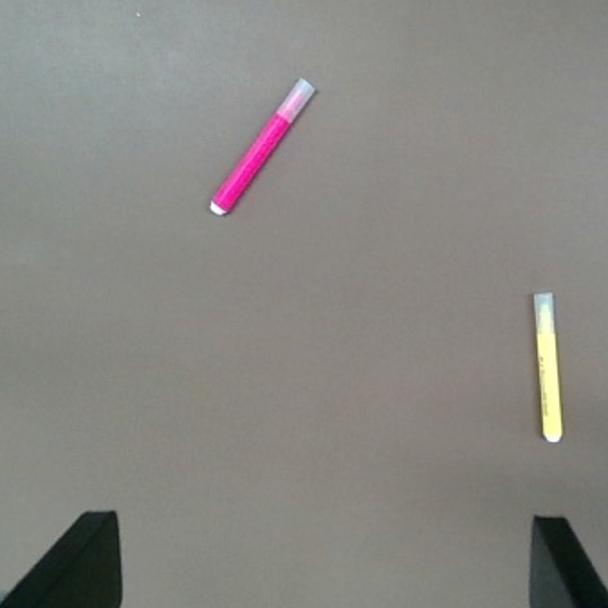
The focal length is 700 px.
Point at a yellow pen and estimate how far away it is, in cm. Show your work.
Pixel: (551, 367)
Opposite edges: (544, 292), (552, 442)
Span in the image = √((552 − 544)² + (442 − 292)²) = 150 px
Actual span ≈ 13.3 cm
Distance = focal length × actual span / span in the image = 700 × 13.3 / 150 = 62.1 cm
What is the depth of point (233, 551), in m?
0.635
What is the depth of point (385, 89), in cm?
58.5
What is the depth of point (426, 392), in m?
0.618
